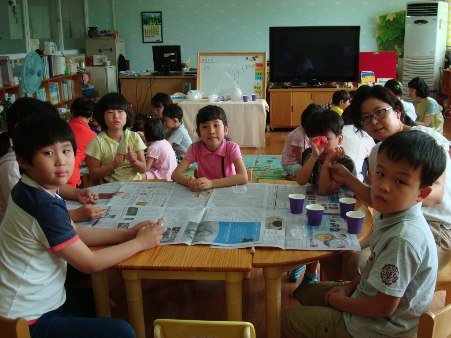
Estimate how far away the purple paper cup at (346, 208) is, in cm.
148.3
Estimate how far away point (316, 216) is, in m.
1.428
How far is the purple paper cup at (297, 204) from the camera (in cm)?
153.9
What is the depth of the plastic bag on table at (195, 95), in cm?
532.8
